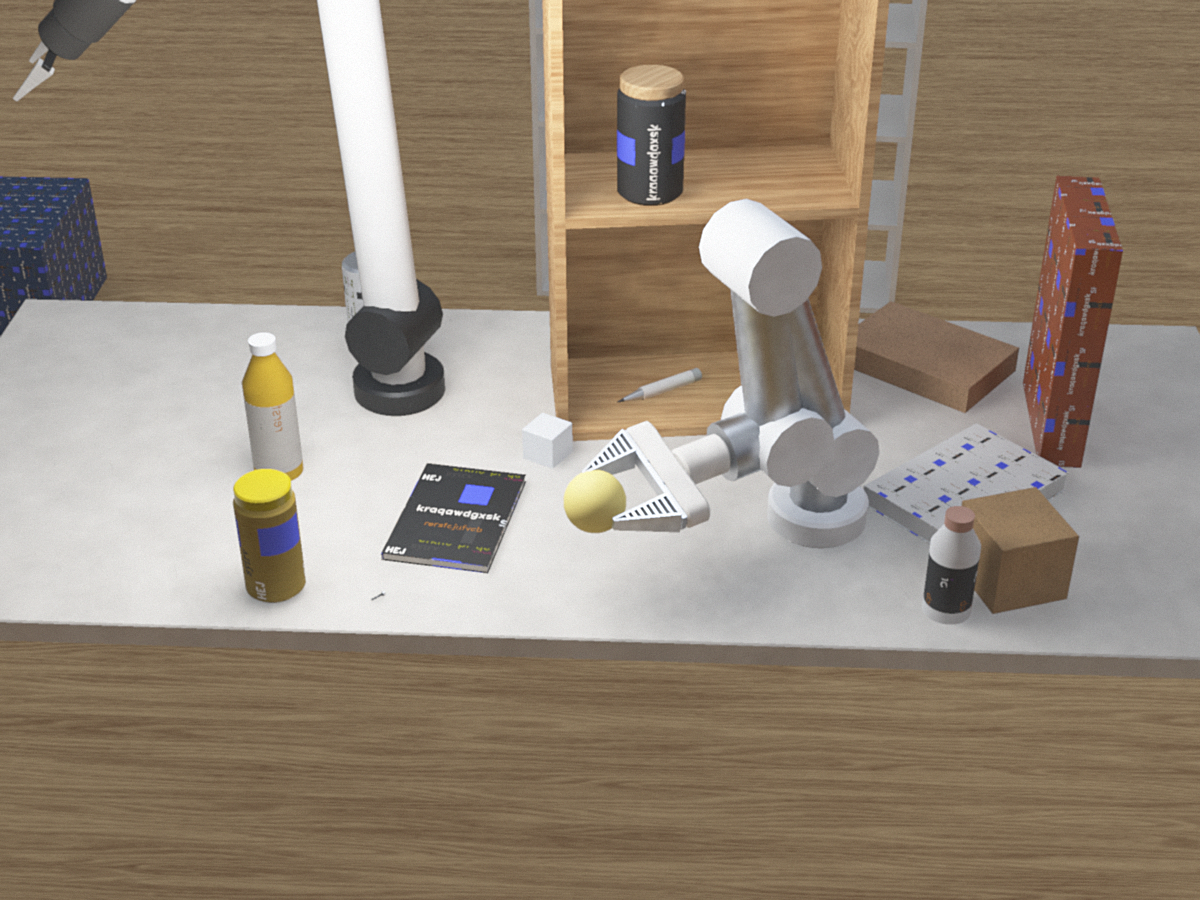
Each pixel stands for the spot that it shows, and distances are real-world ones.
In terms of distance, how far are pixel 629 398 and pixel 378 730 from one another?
0.952m

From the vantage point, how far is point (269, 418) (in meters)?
1.967

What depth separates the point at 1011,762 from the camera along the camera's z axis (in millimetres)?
2747

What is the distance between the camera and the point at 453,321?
234.0 centimetres

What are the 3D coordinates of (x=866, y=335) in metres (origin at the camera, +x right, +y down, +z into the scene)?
(0.351, -0.151, 2.233)

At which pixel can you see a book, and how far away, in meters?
(455,518), 1.945 meters

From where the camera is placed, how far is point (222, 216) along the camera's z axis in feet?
14.392

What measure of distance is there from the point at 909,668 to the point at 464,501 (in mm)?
546

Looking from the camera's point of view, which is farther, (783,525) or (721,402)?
(721,402)

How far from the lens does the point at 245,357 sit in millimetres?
2262

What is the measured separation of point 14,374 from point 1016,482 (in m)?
1.288

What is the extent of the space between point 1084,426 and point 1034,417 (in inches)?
3.70

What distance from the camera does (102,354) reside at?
2.269m

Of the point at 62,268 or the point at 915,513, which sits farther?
the point at 62,268

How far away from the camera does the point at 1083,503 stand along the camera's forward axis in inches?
78.11

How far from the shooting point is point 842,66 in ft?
6.544

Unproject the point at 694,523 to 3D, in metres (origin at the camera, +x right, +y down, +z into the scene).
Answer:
(0.099, 0.077, 1.766)

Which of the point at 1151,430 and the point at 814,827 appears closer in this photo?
the point at 1151,430
